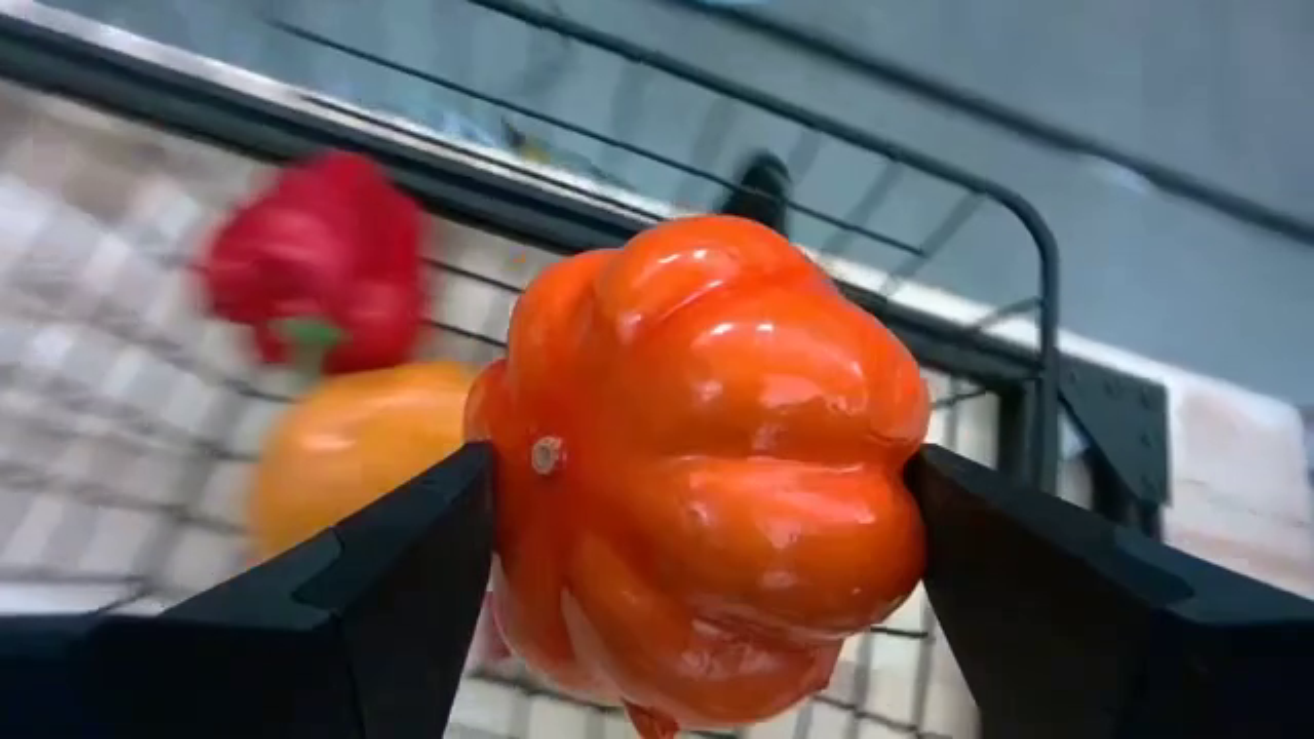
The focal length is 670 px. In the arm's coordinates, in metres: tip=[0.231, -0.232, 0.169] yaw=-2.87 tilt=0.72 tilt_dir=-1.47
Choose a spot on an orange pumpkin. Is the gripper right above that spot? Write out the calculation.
Orange pumpkin: at (697, 462)
Spot straight below the gripper: (720, 479)
Error right in the picture ≈ -0.009 m
Error up in the picture ≈ -0.004 m
Picture right, in the arm's axes = (cos(yaw), sin(yaw)) = (cos(-2.87), sin(-2.87)) = (-0.963, -0.268)
Picture up, in the arm's axes = (-sin(yaw), cos(yaw)) = (0.268, -0.963)
Move = error right · picture right + error up · picture up = -0.009 · (-0.963, -0.268) + (-0.004) · (0.268, -0.963) = (0.008, 0.006) m
New position = tip + move = (0.231, -0.232) + (0.008, 0.006) = (0.239, -0.226) m
Length of the move = √(0.008² + 0.006²) = 0.010 m
Lined up (within 0.02 m)? 0.010 < 0.02, so yes
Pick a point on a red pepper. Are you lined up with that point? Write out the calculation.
Red pepper: at (311, 257)
Spot straight below the gripper: (720, 479)
Error right in the picture ≈ -0.105 m
Error up in the picture ≈ 0.081 m
Picture right, in the arm's axes = (cos(yaw), sin(yaw)) = (cos(-2.87), sin(-2.87)) = (-0.963, -0.268)
Picture up, in the arm's axes = (-sin(yaw), cos(yaw)) = (0.268, -0.963)
Move = error right · picture right + error up · picture up = -0.105 · (-0.963, -0.268) + 0.081 · (0.268, -0.963) = (0.123, -0.050) m
New position = tip + move = (0.231, -0.232) + (0.123, -0.050) = (0.354, -0.282) m
Length of the move = √(0.123² + (-0.050)²) = 0.133 m
Lined up (within 0.02 m)? 0.133 ≥ 0.02, so no
